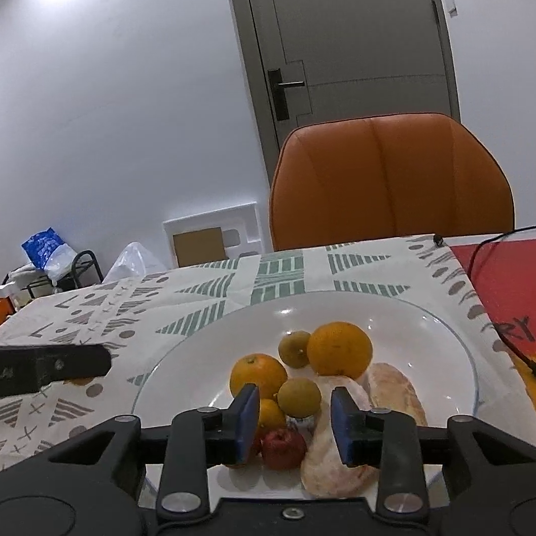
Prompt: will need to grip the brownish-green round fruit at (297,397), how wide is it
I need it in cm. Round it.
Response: 3 centimeters.

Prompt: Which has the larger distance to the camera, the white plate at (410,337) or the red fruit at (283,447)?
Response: The white plate.

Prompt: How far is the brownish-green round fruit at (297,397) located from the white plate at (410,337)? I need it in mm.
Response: 88 millimeters.

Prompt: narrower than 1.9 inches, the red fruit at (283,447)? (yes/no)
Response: Yes.

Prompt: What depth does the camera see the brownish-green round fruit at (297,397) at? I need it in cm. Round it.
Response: 22 centimeters.

